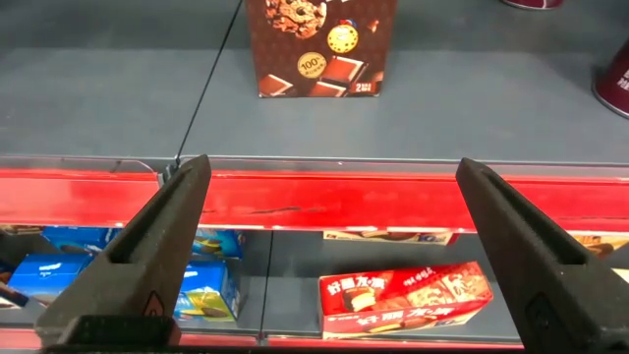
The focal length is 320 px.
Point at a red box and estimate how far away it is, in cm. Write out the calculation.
Location: (403, 294)
Edge pixels: (322, 308), (492, 291)
Apparent span = √((492 - 322)² + (308 - 291)²) = 171 px
True span ≈ 25.0 cm
Distance from the camera = focal length · true span / apparent span = 320 · 25.0 / 171 = 46.8 cm
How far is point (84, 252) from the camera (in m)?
0.49
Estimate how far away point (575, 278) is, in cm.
7.3
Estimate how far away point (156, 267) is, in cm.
7.9
